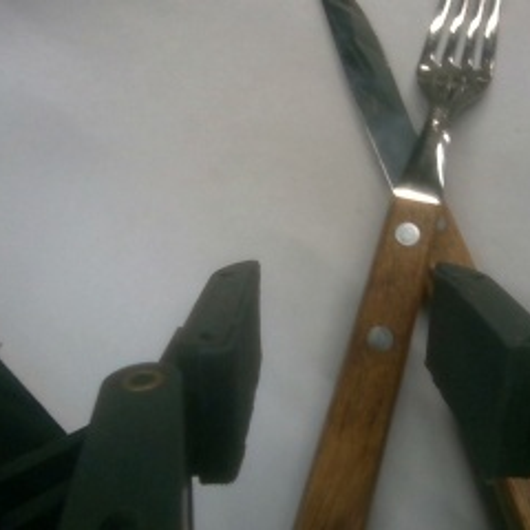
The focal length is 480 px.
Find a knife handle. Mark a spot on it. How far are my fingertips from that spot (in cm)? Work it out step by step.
Where the fingertips would meet: pixel (339, 293), depth ≈ 11.2 cm
Knife handle: pixel (350, 453), depth ≈ 10.9 cm
Ahead = object depth − fingertip depth = 10.9 − 11.2 = -0.3 cm
Right of the fingertips ≈ 0.2 cm
Down from the fingertips ≈ 3.6 cm
Total distance = √(ahead² + right² + down²) = √((-0.3)² + 0.2² + 3.6²) = 3.6 cm
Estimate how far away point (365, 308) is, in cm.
11.7
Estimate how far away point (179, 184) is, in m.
0.16
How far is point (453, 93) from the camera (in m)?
0.15
